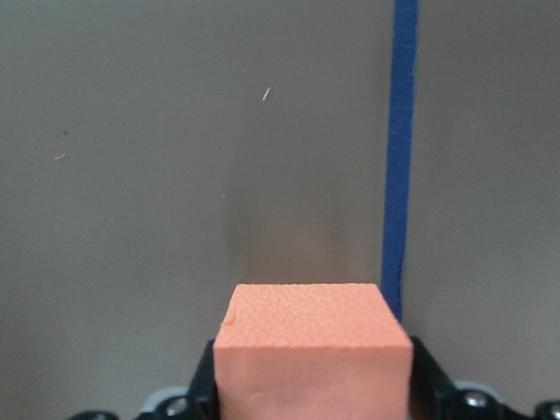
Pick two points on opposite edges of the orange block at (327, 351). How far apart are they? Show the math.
True size ≈ 5.7 cm
Endpoints: (214, 351), (411, 351)
Size in pixels = 411 - 214 = 197 px
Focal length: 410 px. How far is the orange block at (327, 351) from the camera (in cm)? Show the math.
Distance = focal length * true size / size in pixels = 410 * 5.7 / 197 = 11.9 cm
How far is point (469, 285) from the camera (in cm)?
17.6
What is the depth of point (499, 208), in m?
0.172
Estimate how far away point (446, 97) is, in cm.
16.7
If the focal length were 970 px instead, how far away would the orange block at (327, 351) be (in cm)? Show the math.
Distance = focal length * true size / size in pixels = 970 * 5.7 / 197 = 28.1 cm
